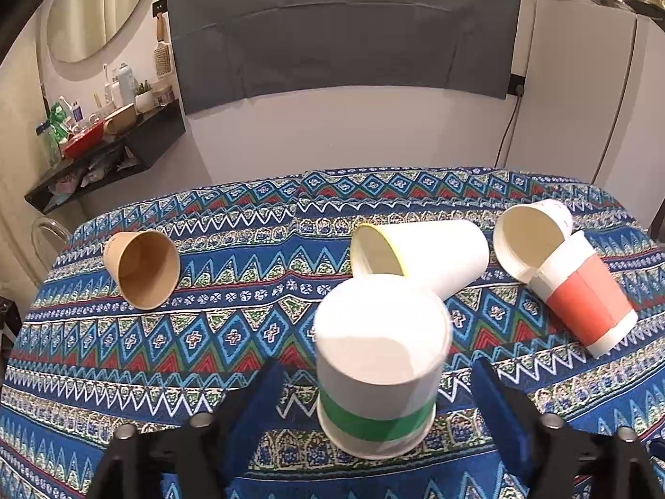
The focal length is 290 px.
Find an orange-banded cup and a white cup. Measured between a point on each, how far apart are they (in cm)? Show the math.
Orange-banded cup: pixel (577, 285), depth ≈ 18.5 cm
White cup: pixel (443, 256), depth ≈ 19.0 cm
Offset across the image ≈ 11.2 cm
Depth offset = 19.0 - 18.5 = 0.5 cm
Total distance = √(offset across the image² + depth offset²) = √(11.2² + 0.5²) = 11.2 cm
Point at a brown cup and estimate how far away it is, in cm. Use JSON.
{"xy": [140, 260], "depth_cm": 22.2}
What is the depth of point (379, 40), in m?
0.67
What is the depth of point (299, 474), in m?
0.14
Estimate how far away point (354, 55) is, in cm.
70.0
